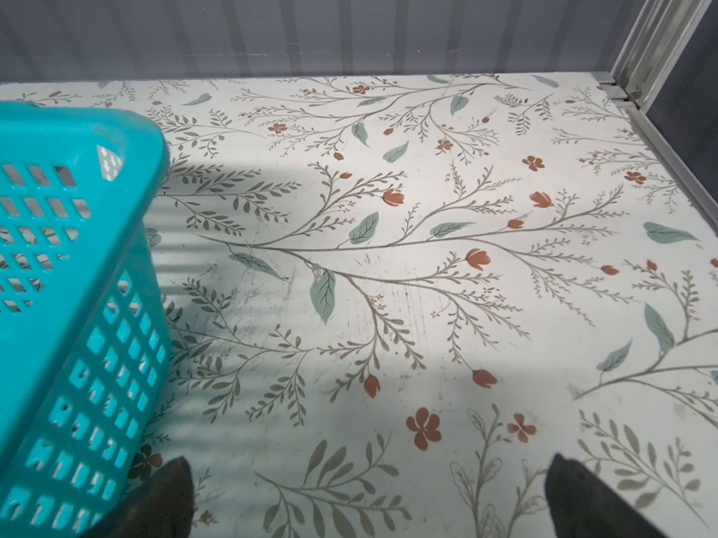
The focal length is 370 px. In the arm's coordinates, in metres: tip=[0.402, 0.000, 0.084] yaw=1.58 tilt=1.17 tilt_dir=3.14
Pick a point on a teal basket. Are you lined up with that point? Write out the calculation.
Teal basket: pixel (20, 344)
Going straight down, the gripper lands at: (376, 525)
Error right in the image: about -0.086 m
Error up in the image: about 0.021 m
Image right, in the arm's axes = (cos(yaw), sin(yaw)) = (cos(1.58), sin(1.58)) = (-0.009, 1.000)
Image up, in the arm's axes = (-sin(yaw), cos(yaw)) = (-1.000, -0.009)
Move = error right * image right + error up * image up = -0.086 * (-0.009, 1.000) + 0.021 * (-1.000, -0.009) = (-0.020, -0.086) m
Target = tip + move = (0.402, 0.000) + (-0.020, -0.086) = (0.382, -0.086) m
Length of the move = sqrt((-0.020)^2 + (-0.086)^2) = 0.088 m
Lined up (within 0.02 m)? 0.088 >= 0.02, so no
